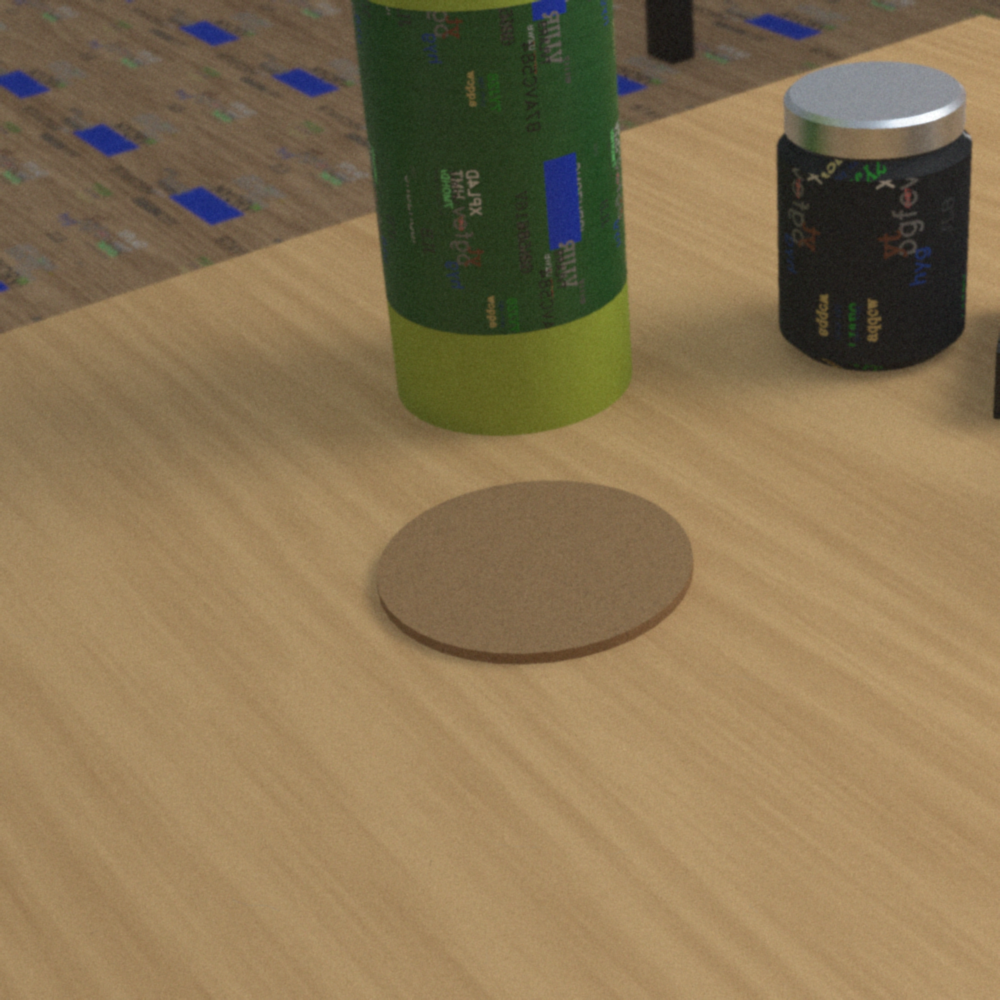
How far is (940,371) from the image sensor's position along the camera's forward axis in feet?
2.469

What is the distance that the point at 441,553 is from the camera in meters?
0.666

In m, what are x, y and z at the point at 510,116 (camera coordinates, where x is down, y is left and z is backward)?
(-0.125, -0.003, -0.676)

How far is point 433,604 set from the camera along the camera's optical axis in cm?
64.1

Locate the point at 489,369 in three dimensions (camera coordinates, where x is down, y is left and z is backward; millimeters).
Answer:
(-46, 4, -724)

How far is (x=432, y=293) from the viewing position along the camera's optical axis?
71.7 centimetres

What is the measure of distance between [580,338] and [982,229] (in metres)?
0.220

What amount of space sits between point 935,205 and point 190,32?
2.886 metres

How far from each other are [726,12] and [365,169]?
0.780m

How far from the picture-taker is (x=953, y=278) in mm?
743

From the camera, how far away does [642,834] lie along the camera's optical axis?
1.795 feet

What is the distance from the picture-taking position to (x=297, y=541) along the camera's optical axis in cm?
68.8

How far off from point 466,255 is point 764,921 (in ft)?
0.907

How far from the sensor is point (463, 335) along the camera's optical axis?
2.362 ft

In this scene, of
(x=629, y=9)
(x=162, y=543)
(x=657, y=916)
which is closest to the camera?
(x=657, y=916)

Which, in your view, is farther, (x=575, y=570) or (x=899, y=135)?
(x=899, y=135)

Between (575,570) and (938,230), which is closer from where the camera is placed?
(575,570)
